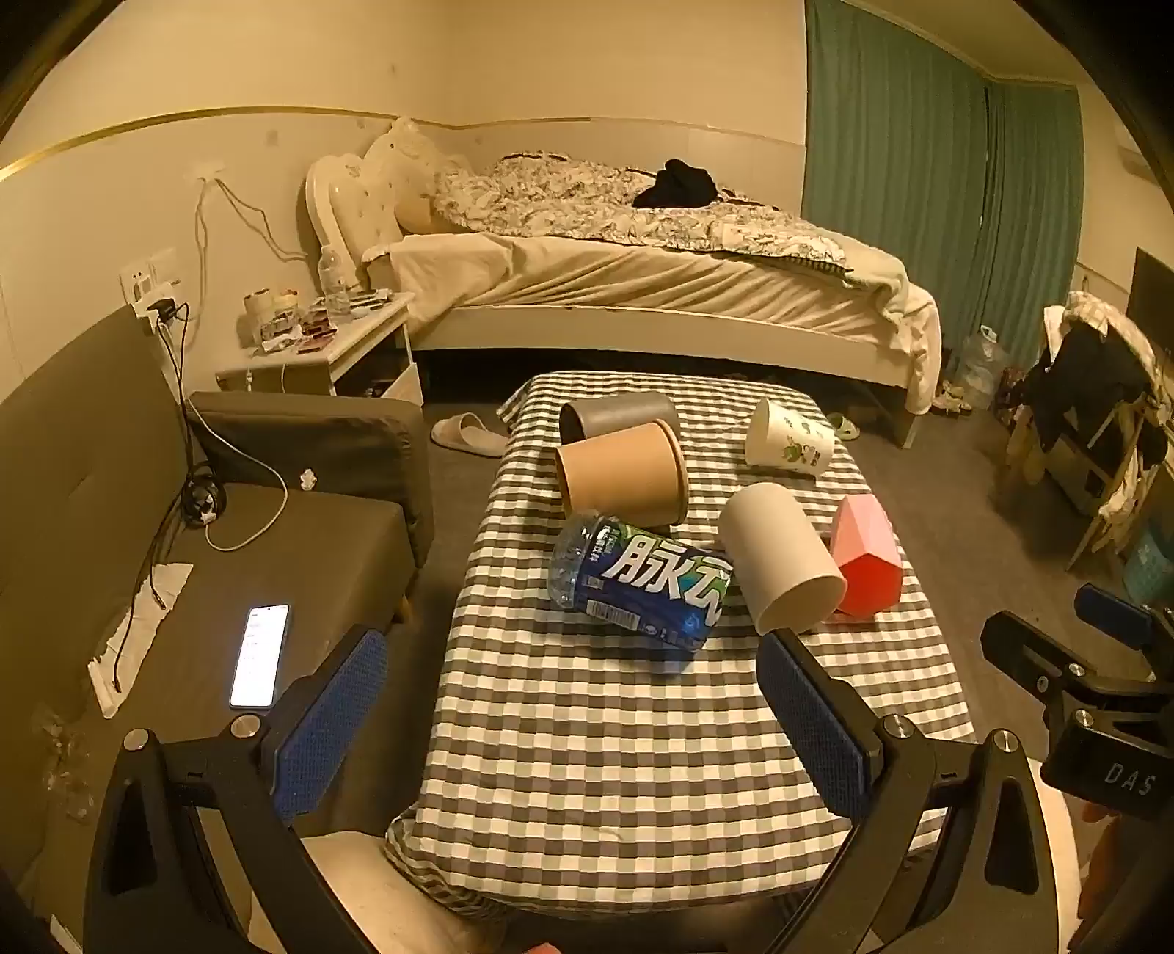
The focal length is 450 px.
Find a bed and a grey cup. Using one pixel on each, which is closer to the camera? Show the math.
Bed: pixel (661, 271), depth ≈ 116.8 cm
Grey cup: pixel (617, 414), depth ≈ 39.8 cm
Comparison: 39.8 < 116.8
Closer to the camera: grey cup
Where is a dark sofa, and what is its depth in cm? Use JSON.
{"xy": [221, 528], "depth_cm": 65.2}
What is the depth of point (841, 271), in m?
1.033
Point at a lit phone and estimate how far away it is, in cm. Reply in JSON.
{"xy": [259, 655], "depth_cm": 47.0}
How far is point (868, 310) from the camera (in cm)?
111.5
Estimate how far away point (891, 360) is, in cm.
118.7
